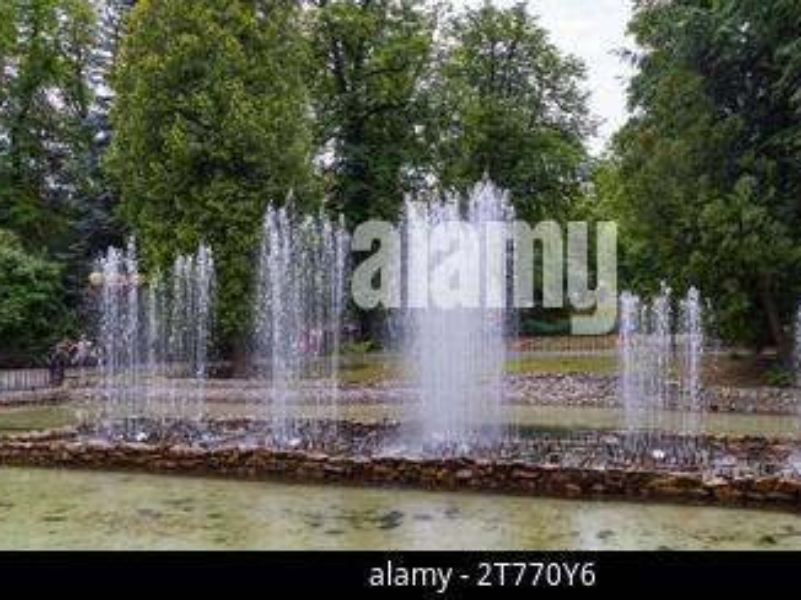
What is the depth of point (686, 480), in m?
8.512
